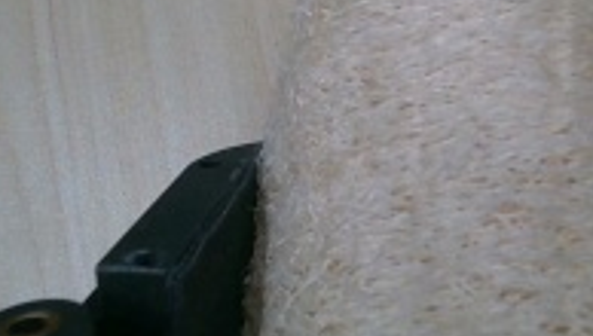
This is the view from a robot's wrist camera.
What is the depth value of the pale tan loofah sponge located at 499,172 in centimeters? approx. 5.4 cm
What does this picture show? A close-up of a pale tan, rough fibrous object beside a dark gripper part, with a light wood-look surface behind them.
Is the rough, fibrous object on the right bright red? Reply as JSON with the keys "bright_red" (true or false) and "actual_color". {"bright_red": false, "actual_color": "pale tan"}
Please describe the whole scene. A pale tan object with a coarse, fibrous texture fills the right side of the view. A dark, angular part with small holes, likely part of the gripper, comes in from the lower left and sits against it. The background is a light surface with a faint wood-like grain.
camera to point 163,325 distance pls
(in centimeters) approx. 6.9 cm
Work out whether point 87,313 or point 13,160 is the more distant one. point 13,160
